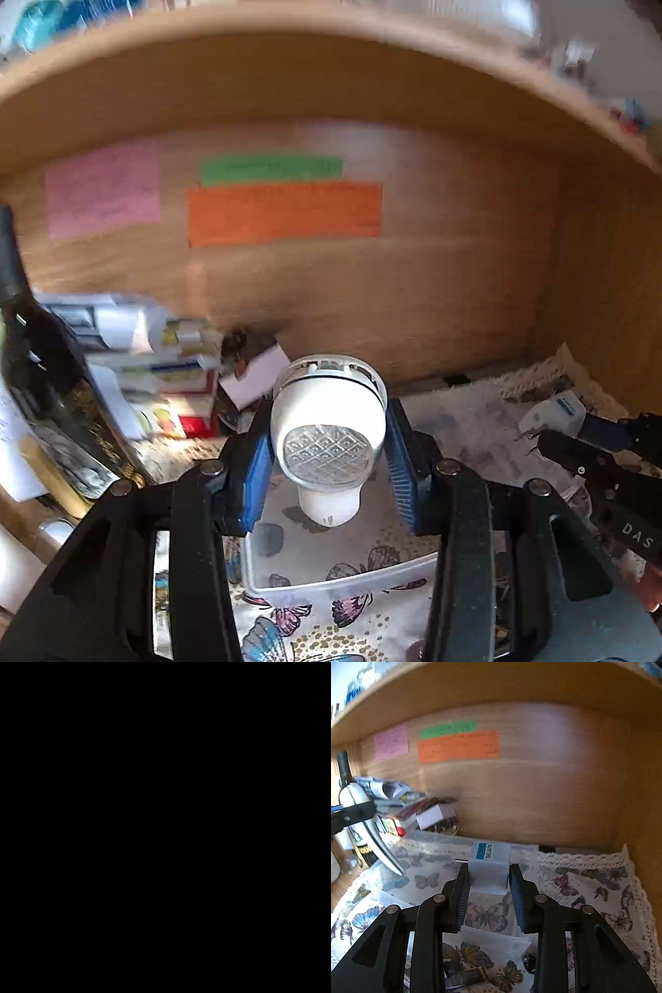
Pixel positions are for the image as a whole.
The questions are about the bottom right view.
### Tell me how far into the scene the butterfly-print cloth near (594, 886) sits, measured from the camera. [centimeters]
24.6

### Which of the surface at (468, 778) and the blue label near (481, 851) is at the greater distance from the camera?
surface at (468, 778)

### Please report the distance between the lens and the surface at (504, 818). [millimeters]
380

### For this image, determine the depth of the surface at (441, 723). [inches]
11.3

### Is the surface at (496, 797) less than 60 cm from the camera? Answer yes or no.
yes

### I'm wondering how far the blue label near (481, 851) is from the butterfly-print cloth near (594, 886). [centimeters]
26.0

